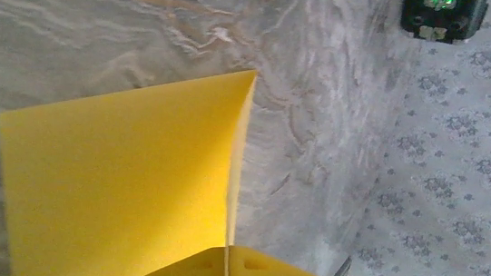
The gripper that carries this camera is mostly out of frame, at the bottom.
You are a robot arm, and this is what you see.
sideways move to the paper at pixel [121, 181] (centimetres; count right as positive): -2.8
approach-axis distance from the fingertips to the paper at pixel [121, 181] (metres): 0.010
